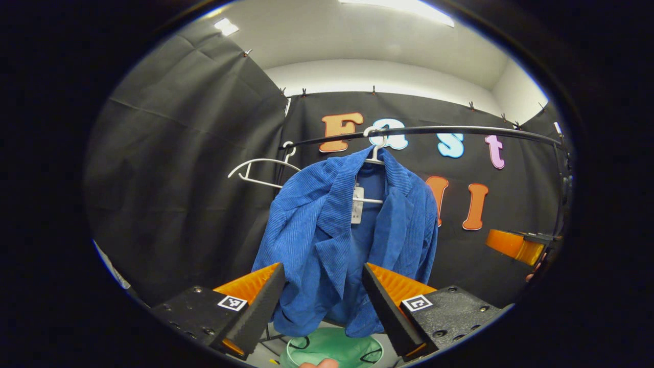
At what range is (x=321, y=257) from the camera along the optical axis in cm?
26.8

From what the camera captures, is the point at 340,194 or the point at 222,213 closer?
the point at 340,194

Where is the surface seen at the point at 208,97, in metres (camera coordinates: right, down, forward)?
(-0.581, -0.491, 0.531)

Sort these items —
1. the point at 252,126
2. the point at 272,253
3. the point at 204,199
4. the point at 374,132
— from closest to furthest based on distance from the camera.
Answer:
the point at 272,253 → the point at 374,132 → the point at 204,199 → the point at 252,126

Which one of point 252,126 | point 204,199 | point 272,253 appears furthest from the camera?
point 252,126

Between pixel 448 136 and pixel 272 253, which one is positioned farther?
pixel 448 136

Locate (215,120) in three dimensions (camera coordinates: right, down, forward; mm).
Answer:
(-558, -371, 624)

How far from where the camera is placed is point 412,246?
28.4 cm

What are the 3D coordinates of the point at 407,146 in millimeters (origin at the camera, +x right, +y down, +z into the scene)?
(452, -243, 801)

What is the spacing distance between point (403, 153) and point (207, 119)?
40.83 inches

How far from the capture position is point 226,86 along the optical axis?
0.601 metres

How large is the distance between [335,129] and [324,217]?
834 millimetres

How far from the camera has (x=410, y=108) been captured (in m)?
0.845

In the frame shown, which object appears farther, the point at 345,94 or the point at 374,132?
the point at 345,94

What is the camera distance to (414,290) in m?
0.084

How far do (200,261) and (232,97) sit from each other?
1.023 m

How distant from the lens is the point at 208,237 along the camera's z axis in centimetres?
65.2

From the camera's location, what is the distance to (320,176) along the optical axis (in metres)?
0.318

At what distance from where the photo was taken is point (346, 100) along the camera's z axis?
3.280 ft

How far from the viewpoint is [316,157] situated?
98.6 centimetres

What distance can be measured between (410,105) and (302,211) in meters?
1.043

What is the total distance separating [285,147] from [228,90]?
1.884ft

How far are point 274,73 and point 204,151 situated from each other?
69.56 inches
